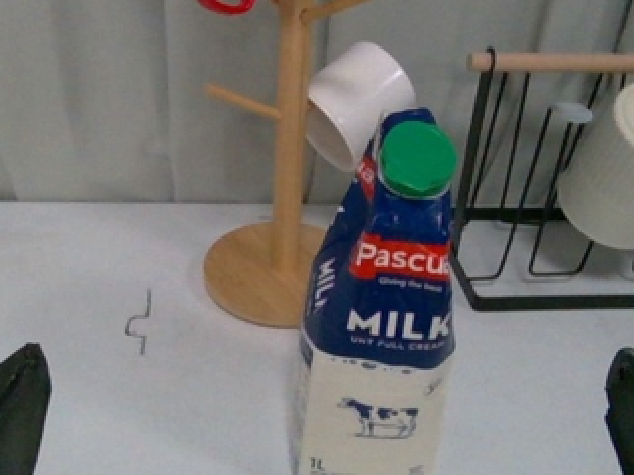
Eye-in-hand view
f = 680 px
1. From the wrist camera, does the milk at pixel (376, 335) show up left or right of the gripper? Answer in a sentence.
Aligning the TCP with the milk at pixel (376, 335) requires a shift to the right.
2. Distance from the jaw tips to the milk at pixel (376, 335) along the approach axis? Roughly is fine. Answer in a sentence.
Measured along the approach axis, the fingertips are short of the milk at pixel (376, 335) by 0.15 m.
